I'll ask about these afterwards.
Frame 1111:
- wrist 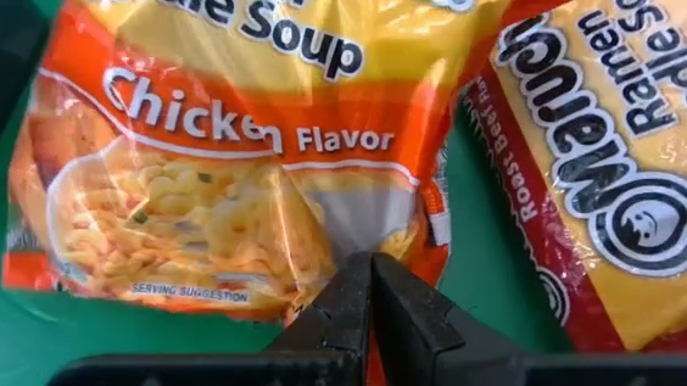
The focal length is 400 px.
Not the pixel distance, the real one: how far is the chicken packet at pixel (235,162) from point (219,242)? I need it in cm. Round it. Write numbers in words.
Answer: Two centimetres.
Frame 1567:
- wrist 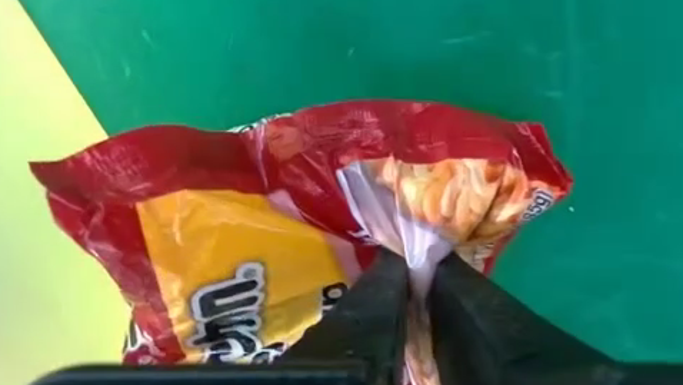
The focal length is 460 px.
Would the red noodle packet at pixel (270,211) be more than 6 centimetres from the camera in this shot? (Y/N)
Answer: Y.
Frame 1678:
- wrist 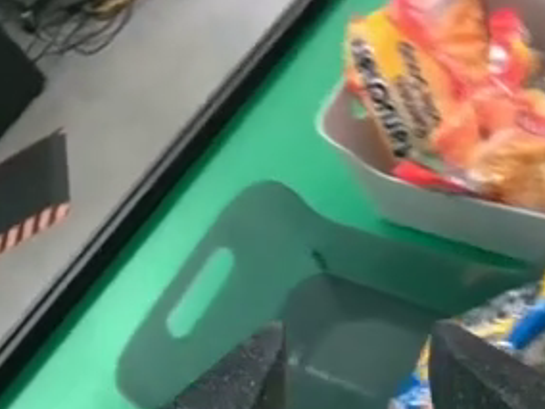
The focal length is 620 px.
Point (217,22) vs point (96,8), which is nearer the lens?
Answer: Point (217,22).
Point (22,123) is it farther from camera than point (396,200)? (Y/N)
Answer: Y.
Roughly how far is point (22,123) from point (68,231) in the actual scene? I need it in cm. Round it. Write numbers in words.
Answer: Seventy-nine centimetres.
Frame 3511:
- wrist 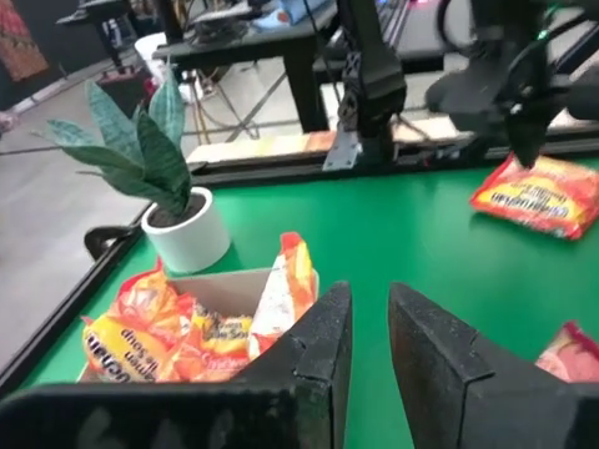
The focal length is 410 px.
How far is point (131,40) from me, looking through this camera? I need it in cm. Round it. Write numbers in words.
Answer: Four hundred twenty-three centimetres.
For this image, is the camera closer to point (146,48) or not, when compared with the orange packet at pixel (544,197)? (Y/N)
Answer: N.
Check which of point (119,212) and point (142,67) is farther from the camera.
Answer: Point (142,67).
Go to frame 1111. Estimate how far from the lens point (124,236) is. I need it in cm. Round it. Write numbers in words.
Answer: Nine centimetres.
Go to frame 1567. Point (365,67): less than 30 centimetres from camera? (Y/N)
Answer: Y.
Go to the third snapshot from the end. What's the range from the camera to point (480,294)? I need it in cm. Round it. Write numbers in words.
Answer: Eight centimetres.
